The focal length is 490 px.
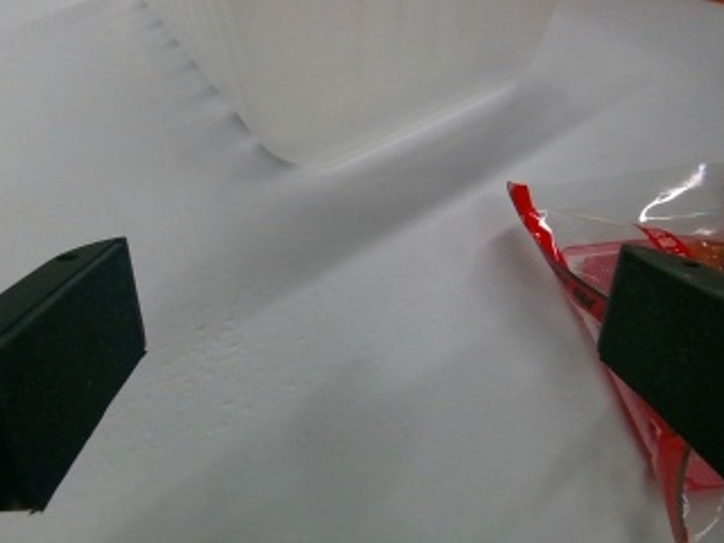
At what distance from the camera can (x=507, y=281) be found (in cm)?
16.4

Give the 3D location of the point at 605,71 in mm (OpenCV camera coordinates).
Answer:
(111, -92, 229)

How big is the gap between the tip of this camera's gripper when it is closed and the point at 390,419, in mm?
56

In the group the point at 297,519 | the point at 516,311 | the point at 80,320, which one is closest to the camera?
the point at 80,320

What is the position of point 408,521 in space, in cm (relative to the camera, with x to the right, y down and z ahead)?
(1.1, 6.3, 12.4)

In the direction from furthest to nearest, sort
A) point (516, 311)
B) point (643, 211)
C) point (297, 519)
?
point (643, 211)
point (516, 311)
point (297, 519)

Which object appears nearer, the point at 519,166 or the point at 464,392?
the point at 464,392

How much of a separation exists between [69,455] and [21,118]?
0.207m

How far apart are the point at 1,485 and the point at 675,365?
97 mm

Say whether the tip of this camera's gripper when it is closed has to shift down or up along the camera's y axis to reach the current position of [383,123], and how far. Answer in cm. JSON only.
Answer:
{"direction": "up", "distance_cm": 5.4}

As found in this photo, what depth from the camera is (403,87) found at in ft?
0.608

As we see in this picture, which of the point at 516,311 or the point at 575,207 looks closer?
the point at 516,311

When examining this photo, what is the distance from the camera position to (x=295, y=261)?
0.169m

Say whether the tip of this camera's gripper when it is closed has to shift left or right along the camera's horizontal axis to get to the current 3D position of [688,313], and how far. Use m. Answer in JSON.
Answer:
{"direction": "right", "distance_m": 0.049}

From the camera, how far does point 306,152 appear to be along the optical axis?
190mm

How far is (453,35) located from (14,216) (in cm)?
17.8

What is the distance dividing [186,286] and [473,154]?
0.121 meters

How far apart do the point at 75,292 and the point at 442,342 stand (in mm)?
105

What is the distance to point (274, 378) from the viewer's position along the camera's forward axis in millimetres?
144

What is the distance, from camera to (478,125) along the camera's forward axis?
208 mm

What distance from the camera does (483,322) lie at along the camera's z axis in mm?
155

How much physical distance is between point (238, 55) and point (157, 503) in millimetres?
130

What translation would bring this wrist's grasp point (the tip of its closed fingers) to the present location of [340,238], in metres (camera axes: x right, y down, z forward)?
(-0.007, -0.007, 0.066)

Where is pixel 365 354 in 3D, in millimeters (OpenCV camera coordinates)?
(1, 25, 149)

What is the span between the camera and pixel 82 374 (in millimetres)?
74

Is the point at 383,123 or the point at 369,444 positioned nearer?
the point at 369,444

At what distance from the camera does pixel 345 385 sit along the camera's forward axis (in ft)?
0.470
